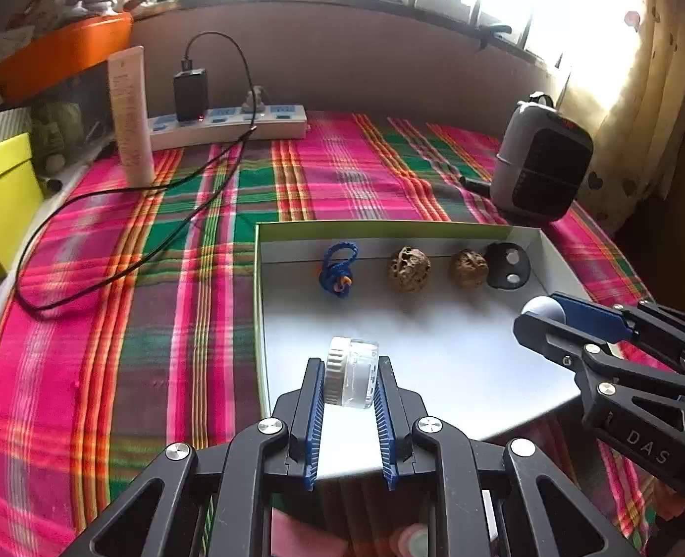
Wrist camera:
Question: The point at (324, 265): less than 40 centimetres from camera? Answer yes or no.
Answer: yes

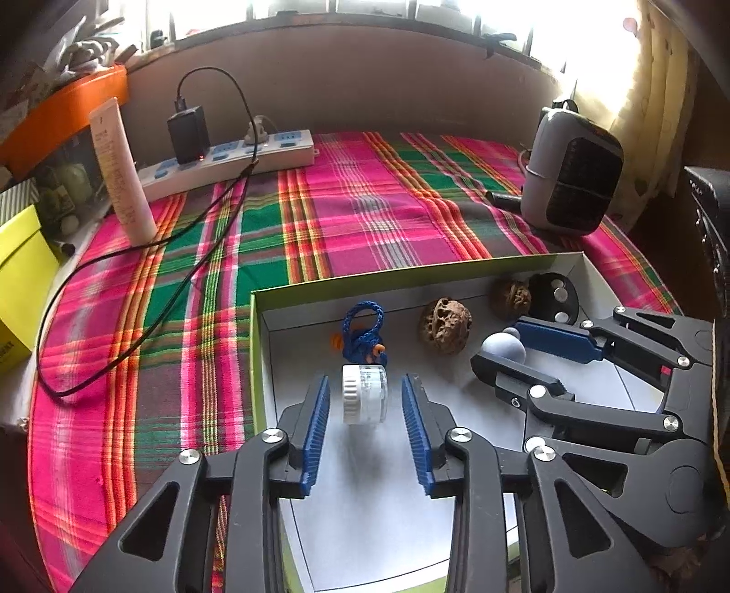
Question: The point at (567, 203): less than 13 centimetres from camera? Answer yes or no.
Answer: no

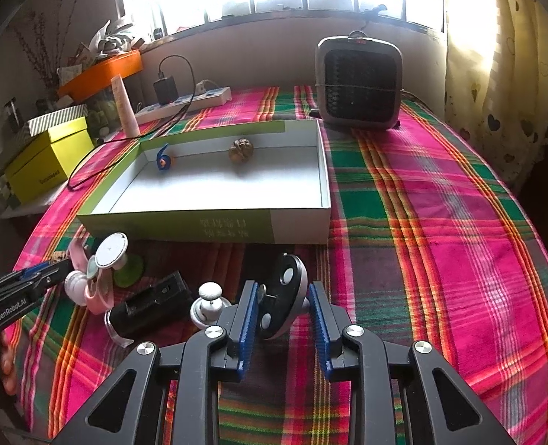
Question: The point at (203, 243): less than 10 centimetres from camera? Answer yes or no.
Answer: no

